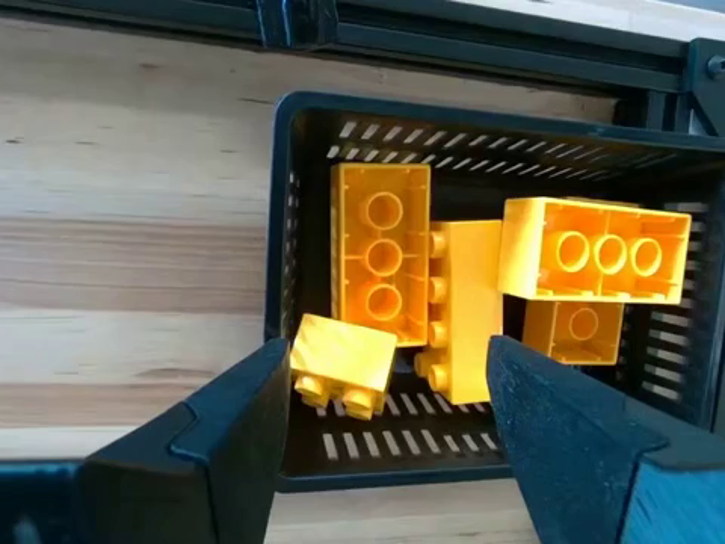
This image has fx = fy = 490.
Input: Please tell me the depth of the yellow blocks near [461, 287] as seen from the camera.
Output: around 16.9 cm
Input: Please tell me the depth of the spot at pixel [126, 30] as seen from the camera.
Output: around 16.5 cm
Input: Please tell me the depth of the black basket near [490, 144] as seen from the camera.
Output: around 15.9 cm
